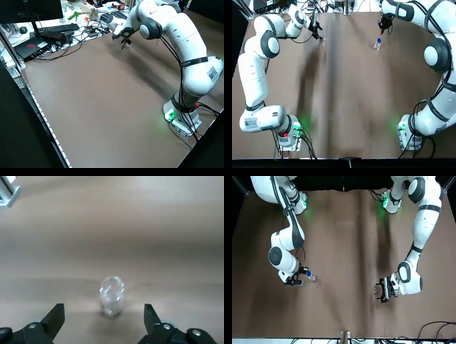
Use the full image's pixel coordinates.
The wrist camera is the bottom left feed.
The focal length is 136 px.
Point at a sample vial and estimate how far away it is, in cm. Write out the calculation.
Location: (112, 295)
Edges: (111, 276), (112, 316)
Size in the image = sqrt((112 - 111)^2 + (316 - 276)^2) = 40 px
Real size ≈ 6.0 cm
Depth = focal length * real size / size in the image = 136 * 6.0 / 40 = 20.4 cm
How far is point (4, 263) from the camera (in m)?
0.237
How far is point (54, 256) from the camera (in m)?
0.244
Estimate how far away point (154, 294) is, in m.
0.204
